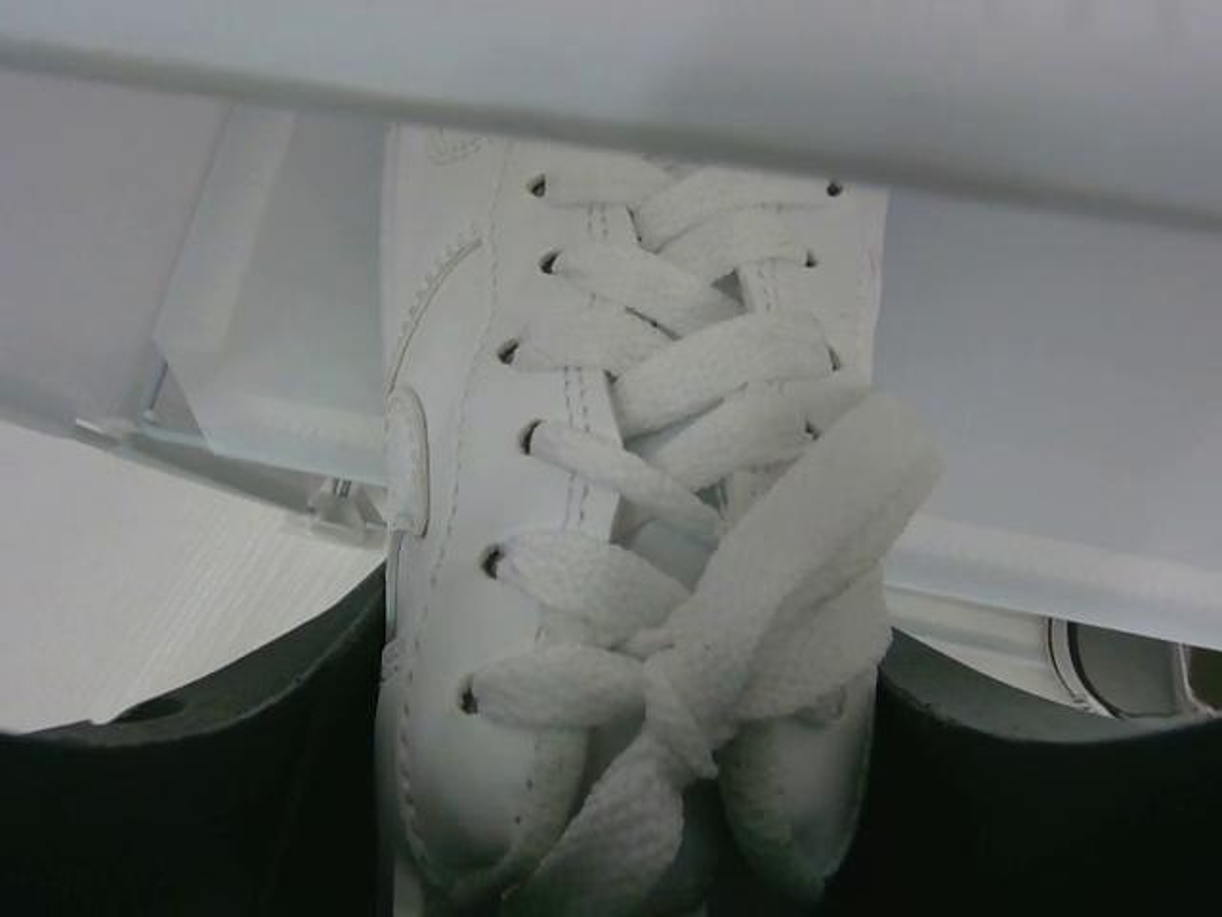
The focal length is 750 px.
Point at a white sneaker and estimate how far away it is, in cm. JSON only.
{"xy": [655, 478], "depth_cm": 8.2}
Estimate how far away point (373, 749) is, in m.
0.097
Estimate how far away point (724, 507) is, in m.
0.083
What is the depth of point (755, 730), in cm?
7.2
